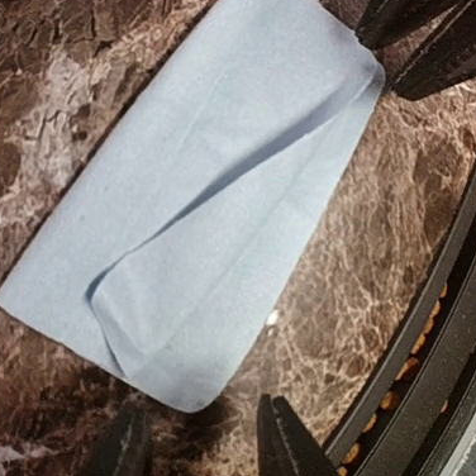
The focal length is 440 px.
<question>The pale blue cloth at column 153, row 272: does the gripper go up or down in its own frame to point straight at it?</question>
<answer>For pointing at the pale blue cloth at column 153, row 272, the required vertical shift in the tool frame is up.</answer>
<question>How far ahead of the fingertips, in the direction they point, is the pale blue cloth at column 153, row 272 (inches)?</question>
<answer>Only counting the approach direction, the pale blue cloth at column 153, row 272 is forward of the fingertip plane by 1.2 inches.</answer>
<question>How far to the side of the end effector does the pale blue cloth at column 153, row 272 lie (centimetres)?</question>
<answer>The lateral shift required before the jaws line up with the pale blue cloth at column 153, row 272 is 1.4 centimetres left.</answer>
